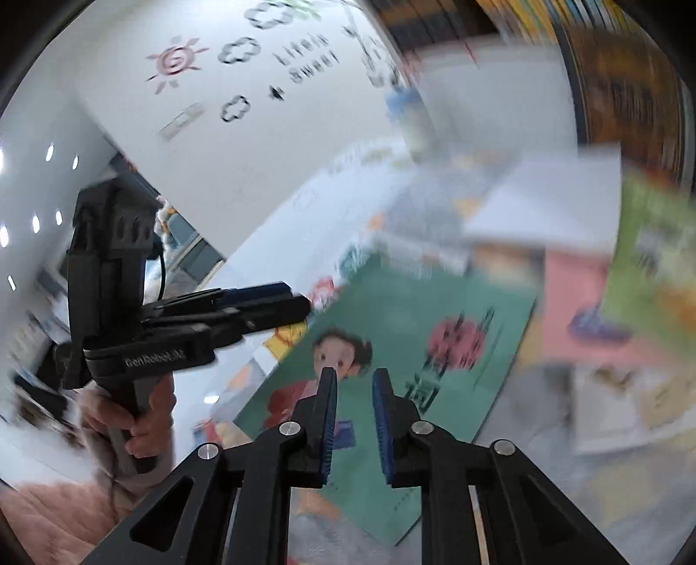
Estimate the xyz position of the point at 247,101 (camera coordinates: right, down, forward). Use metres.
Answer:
(-0.552, -1.107, 1.037)

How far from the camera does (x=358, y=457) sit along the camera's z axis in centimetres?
17.2

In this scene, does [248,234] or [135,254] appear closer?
[135,254]

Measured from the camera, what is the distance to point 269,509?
0.046m

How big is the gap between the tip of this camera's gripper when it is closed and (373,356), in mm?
87

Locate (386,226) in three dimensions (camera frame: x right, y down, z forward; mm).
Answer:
(47, -104, 327)

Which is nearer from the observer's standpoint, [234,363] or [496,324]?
[496,324]

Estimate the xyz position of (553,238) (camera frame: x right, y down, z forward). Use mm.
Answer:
(193, -66, 195)

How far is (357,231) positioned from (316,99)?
145.5 centimetres

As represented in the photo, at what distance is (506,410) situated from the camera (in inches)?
5.70

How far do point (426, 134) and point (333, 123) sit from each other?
1.283 m

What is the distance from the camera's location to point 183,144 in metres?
0.954

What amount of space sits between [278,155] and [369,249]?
50.78 inches

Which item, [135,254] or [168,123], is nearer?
[135,254]

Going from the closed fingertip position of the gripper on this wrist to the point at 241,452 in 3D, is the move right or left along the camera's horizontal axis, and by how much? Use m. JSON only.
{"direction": "left", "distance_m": 0.035}

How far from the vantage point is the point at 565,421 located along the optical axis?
11.7cm

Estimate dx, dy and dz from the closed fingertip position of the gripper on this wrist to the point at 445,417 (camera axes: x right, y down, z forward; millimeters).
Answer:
(64, 38, 34)

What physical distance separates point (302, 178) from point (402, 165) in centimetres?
112.0

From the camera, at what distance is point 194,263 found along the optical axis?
53.77 inches

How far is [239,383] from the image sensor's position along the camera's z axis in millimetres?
286

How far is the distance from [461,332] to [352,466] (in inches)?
5.15

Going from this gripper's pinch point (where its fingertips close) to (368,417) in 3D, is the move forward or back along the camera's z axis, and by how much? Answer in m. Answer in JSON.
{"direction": "forward", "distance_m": 0.056}

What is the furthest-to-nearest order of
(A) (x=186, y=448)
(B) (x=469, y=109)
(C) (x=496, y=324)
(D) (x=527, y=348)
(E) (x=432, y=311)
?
(B) (x=469, y=109)
(A) (x=186, y=448)
(E) (x=432, y=311)
(C) (x=496, y=324)
(D) (x=527, y=348)

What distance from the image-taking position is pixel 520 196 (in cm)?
24.9

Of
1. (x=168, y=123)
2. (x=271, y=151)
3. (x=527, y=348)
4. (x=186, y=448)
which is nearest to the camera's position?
(x=527, y=348)

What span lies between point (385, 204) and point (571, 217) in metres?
0.263

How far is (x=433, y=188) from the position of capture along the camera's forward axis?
337mm
